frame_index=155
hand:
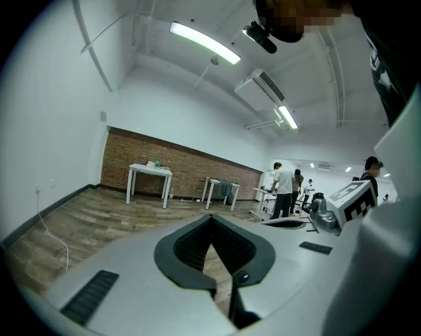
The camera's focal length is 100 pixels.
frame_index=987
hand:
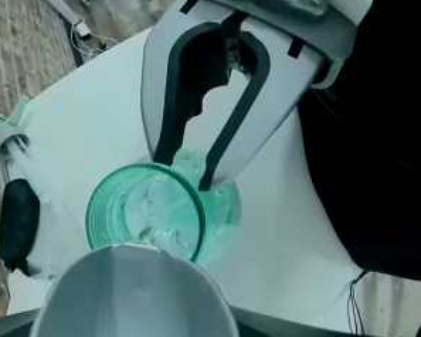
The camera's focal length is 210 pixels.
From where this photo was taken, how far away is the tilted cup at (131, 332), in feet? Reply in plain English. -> It's roughly 0.3 feet from the lens.
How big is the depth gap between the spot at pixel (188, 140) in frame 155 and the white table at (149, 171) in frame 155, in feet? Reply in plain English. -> Just about 2.5 feet.
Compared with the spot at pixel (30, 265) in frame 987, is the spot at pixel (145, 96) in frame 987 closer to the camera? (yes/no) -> yes
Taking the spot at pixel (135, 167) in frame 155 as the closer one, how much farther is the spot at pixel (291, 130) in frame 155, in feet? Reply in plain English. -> I'd say 6.1 feet.
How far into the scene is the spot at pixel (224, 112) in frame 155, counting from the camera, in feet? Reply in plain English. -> About 9.5 feet.
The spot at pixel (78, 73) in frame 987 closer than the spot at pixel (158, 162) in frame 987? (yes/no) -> no
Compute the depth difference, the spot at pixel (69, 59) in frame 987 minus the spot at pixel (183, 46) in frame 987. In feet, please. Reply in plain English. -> Looks like 2.9 feet.
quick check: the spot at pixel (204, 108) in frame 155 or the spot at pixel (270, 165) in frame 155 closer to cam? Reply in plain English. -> The spot at pixel (204, 108) in frame 155, it seems.
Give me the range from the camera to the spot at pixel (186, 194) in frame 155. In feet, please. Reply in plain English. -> It's about 8.8 feet away.
